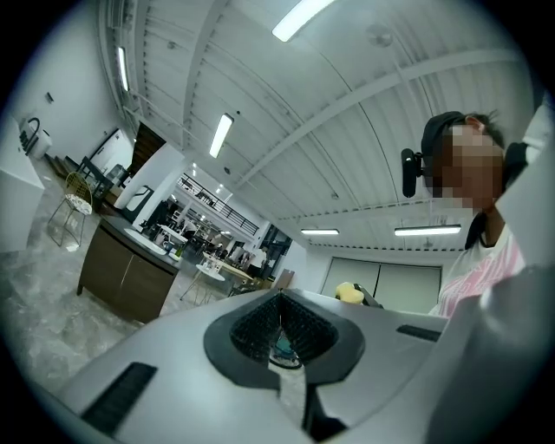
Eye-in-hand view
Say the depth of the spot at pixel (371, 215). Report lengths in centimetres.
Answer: That's 213.3 cm.
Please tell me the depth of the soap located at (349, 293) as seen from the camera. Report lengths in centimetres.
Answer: About 24.2 cm.
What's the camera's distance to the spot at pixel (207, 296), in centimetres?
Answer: That's 234.0 cm.
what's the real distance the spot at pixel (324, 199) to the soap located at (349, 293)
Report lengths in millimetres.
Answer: Approximately 2494 mm.
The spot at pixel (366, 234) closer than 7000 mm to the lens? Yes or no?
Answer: yes
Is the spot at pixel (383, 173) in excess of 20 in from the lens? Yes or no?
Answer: yes
